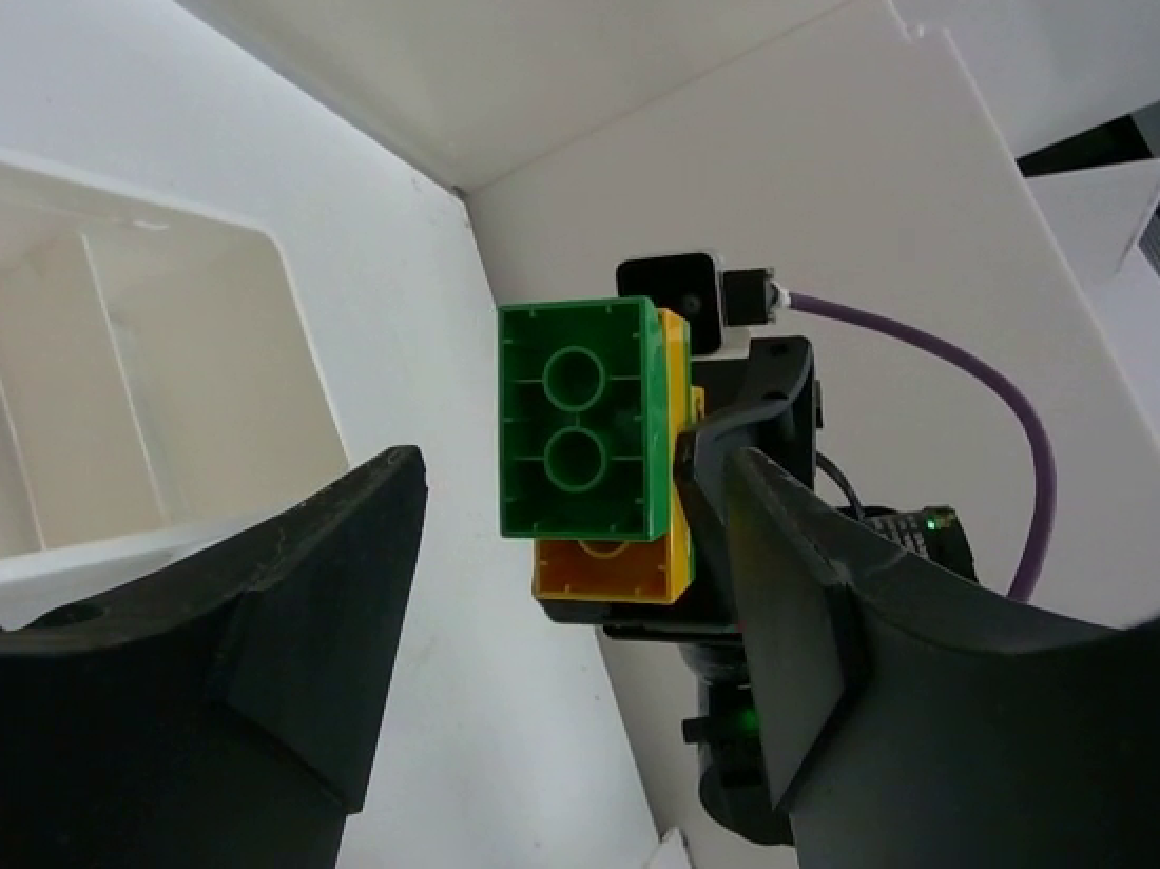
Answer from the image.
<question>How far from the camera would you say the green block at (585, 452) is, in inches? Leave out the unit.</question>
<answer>6.6</answer>
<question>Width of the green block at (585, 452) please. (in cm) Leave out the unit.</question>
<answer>3.4</answer>
